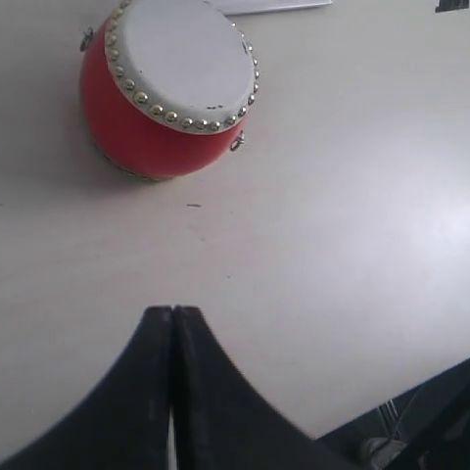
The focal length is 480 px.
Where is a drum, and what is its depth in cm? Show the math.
Position in the image: (170, 73)
Edges: (80, 89), (257, 89)
Span in pixels = 257 - 80 = 177 px
Actual span ≈ 13.5 cm
Depth = focal length · actual span / span in pixels = 480 · 13.5 / 177 = 36.6 cm
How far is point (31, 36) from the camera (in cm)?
43.0
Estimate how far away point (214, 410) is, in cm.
7.3
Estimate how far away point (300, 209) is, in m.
0.48
